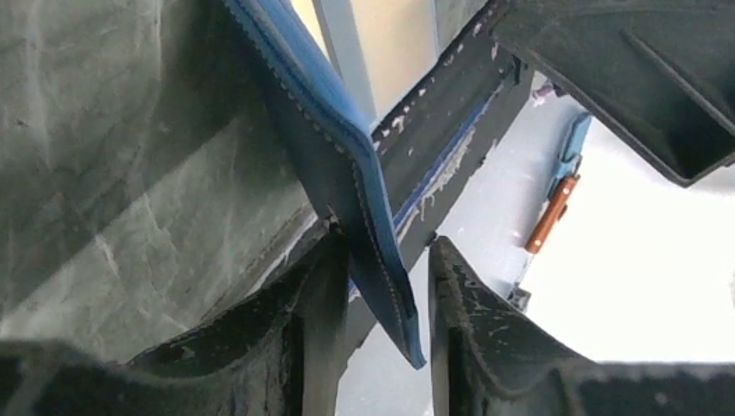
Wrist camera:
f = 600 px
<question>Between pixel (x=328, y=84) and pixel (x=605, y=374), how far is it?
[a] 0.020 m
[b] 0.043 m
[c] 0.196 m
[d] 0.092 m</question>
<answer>d</answer>
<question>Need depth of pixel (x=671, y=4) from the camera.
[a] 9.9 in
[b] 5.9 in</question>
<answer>b</answer>
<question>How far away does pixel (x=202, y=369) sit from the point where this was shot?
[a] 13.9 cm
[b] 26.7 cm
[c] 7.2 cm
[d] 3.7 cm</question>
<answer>c</answer>
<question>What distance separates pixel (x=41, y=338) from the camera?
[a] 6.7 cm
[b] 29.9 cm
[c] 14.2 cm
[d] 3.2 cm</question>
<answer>c</answer>
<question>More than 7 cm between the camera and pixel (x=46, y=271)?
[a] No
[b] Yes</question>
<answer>b</answer>
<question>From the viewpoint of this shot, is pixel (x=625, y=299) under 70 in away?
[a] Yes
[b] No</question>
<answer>a</answer>
